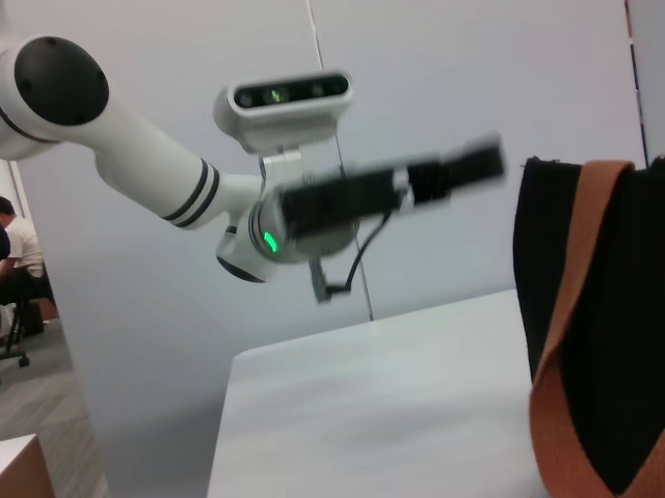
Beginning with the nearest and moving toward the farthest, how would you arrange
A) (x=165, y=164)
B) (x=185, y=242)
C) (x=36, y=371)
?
(x=165, y=164), (x=185, y=242), (x=36, y=371)

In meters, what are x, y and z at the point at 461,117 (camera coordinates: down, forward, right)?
(-0.168, 0.798, 0.154)

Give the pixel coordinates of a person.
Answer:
[12,260]

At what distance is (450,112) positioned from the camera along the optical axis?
2.608 ft

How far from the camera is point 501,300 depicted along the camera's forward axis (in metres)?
0.836

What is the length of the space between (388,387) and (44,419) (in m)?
2.295

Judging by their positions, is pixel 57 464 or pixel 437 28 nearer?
pixel 437 28

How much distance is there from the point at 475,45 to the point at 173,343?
53.8cm

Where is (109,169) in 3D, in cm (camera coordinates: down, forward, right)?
(-6.1, 47.8, -17.3)

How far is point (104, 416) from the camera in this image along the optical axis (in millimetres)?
825

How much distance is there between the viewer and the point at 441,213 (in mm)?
823

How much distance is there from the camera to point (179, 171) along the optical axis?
49.8 cm

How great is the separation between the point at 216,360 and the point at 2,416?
2265mm

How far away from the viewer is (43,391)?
2.866m

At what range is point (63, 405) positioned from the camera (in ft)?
8.639

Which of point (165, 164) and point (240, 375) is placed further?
point (240, 375)

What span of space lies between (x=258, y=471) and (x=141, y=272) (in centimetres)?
36.1

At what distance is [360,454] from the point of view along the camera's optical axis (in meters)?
0.519
